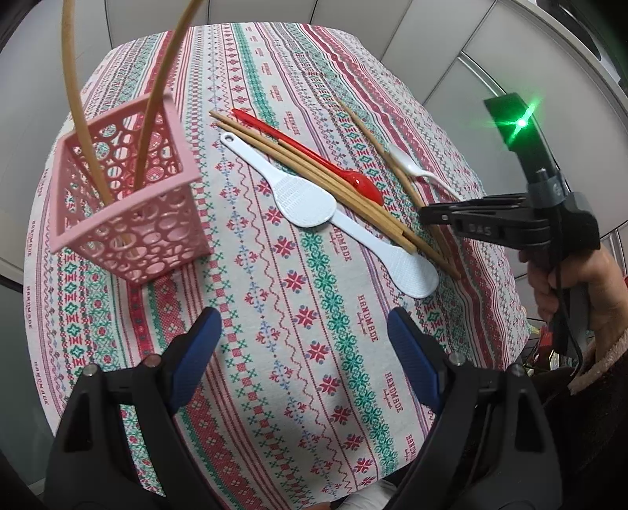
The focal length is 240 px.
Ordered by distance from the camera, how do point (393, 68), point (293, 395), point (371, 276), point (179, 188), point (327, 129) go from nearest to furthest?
1. point (179, 188)
2. point (293, 395)
3. point (371, 276)
4. point (327, 129)
5. point (393, 68)

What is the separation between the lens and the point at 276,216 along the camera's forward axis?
0.731 ft

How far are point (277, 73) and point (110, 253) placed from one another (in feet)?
1.182

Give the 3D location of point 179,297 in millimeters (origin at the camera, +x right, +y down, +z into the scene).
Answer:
(-100, 38, 174)

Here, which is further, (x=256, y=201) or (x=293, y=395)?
(x=256, y=201)

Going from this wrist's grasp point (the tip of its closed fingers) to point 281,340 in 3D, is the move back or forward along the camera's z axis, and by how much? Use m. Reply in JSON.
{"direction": "forward", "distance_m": 0.051}

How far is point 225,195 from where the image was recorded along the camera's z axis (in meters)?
0.217

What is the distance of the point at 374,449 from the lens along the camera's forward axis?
15.5cm

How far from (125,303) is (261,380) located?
0.428 feet

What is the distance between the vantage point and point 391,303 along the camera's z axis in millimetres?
213

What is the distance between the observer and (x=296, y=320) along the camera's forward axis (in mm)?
191

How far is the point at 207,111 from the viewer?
25.3 centimetres

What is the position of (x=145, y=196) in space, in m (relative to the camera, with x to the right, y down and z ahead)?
(-0.068, -0.023, 0.085)

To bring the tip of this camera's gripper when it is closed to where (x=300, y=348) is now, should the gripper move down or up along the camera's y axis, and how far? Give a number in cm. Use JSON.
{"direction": "down", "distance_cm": 4.5}

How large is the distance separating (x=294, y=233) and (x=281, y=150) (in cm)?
9.6

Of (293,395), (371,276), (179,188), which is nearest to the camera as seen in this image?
(179,188)

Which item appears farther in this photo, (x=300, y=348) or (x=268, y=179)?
(x=268, y=179)

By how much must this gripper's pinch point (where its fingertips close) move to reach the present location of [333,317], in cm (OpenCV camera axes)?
(2.5, 2.2, 6.7)

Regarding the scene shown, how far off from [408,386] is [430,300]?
0.299ft

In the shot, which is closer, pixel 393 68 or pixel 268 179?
pixel 268 179

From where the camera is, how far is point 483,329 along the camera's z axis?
8.92 inches

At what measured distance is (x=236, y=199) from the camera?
0.218 m

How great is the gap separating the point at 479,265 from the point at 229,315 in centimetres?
29.9

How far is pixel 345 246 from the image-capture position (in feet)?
0.741

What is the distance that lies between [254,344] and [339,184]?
17.3cm

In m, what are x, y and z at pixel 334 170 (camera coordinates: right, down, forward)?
(0.033, -0.085, 0.250)

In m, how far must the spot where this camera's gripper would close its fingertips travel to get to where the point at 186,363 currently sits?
0.070
